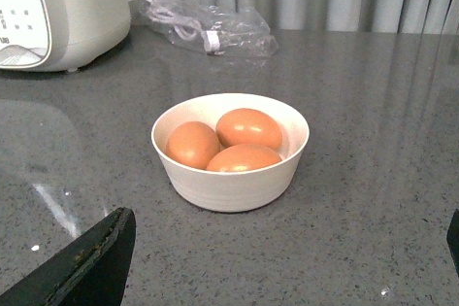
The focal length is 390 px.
(1) How far is the egg near (193, 144) displaced sideways from the gripper fingers?
Solution: left 2.1 in
(2) how far do the fingers have to go forward to get to the white bowl near (244, 191)
Solution: approx. 5.1 in
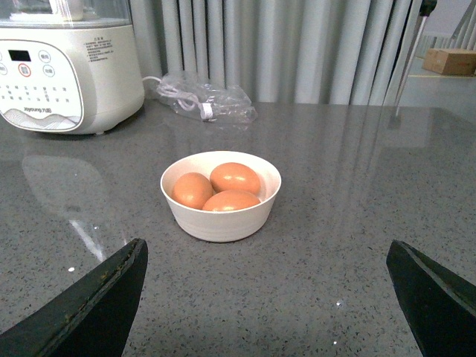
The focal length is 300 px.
(3) How far is the white bowl near (232, 226) displaced sideways from the gripper fingers?
Solution: left 0.5 in
(4) how far do the fingers have to go forward to get to the egg near (228, 175)
Solution: approx. 7.9 in
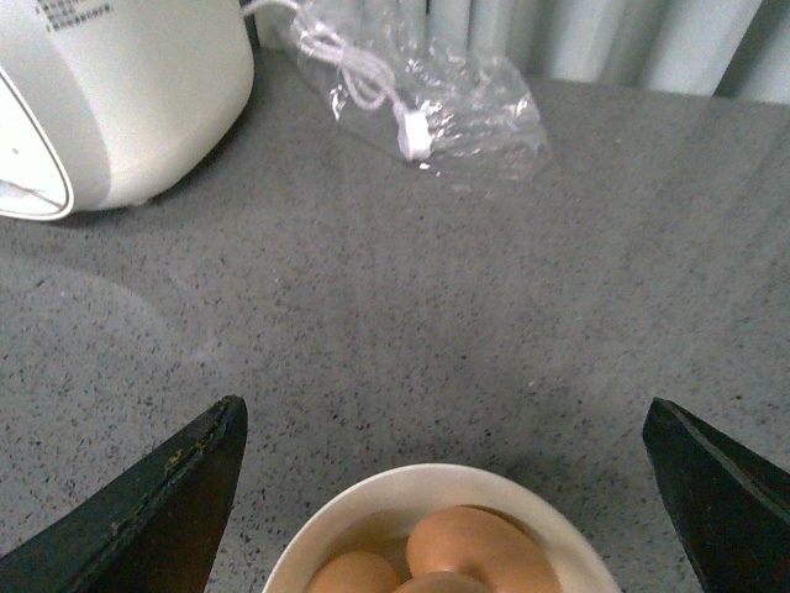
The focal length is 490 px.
(5) How far is the egg near (464, 540) displaced sideways from the gripper fingers?
Solution: right 0.6 in
(6) how far do the fingers have to go forward to get to the white bowl near (374, 515)
Solution: approx. 1.4 in
